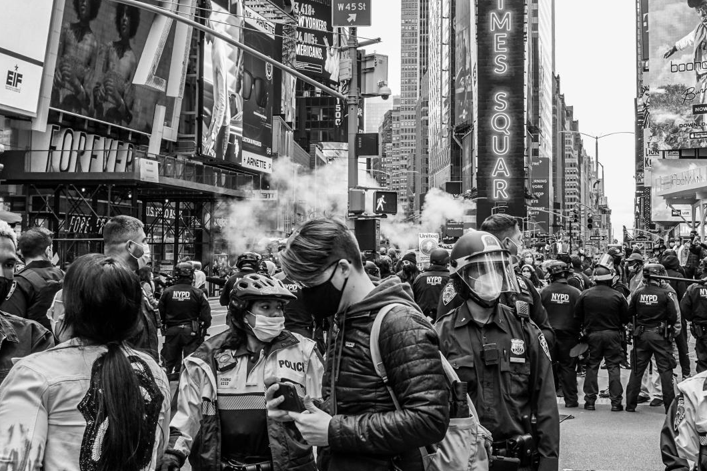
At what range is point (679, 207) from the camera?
7645 cm

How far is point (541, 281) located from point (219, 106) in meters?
42.9

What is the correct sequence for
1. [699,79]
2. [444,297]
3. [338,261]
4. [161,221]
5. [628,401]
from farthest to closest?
[699,79]
[161,221]
[628,401]
[444,297]
[338,261]

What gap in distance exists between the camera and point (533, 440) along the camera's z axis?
5.23 metres

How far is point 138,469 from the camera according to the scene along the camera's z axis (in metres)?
3.31

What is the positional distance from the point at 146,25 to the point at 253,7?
19.3m

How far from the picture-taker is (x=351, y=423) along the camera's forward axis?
11.4 feet

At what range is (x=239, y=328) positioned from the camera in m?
5.65

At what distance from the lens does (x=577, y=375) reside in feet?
59.3

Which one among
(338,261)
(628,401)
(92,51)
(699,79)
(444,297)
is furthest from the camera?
(699,79)

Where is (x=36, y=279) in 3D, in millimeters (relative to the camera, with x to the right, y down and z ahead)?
(-2186, 292, 7238)

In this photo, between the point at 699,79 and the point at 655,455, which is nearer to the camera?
the point at 655,455

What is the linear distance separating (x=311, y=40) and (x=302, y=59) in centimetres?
85

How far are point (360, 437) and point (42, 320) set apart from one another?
11.6ft

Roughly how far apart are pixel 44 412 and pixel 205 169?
48.8 meters

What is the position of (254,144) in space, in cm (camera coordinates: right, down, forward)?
(-622, -581, 6380)

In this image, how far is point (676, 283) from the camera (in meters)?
17.8

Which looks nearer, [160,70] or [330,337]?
[330,337]

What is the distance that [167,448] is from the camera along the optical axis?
517cm

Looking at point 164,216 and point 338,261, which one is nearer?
point 338,261

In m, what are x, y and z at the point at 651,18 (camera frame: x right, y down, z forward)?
(21.46, -15.66, 69.03)

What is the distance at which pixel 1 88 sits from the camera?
115ft

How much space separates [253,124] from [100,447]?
6082 cm
